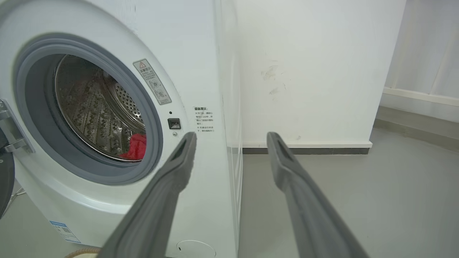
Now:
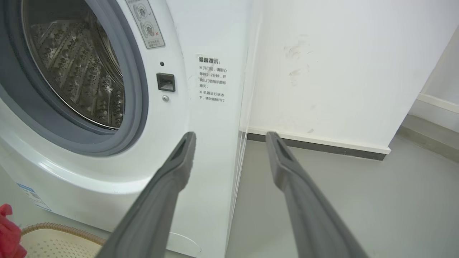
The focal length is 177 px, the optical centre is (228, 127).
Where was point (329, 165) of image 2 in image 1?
[320, 165]
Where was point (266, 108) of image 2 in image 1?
[256, 124]
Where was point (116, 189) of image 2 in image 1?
hidden
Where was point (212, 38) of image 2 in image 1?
[200, 96]
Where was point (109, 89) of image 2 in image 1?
[119, 129]
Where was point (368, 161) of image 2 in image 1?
[354, 157]
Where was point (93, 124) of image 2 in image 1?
[115, 160]
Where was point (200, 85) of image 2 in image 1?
[197, 123]
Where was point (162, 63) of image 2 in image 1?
[170, 112]
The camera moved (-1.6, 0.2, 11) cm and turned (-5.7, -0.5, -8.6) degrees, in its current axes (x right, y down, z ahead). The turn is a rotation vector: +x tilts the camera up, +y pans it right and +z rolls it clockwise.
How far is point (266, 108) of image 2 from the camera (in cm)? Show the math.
Same point in image 1: (256, 124)
Lens distortion: small
With the camera's turn undone = (256, 124) rotated by (5.7, 0.5, 8.6) degrees = (259, 111)
Disparity in x = 259 − 266 = -7 px, too small to triangulate
Estimated depth ≈ 87.0 cm
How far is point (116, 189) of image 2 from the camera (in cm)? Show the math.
Same point in image 1: hidden, so can't triangulate
Estimated depth ≈ 36.2 cm
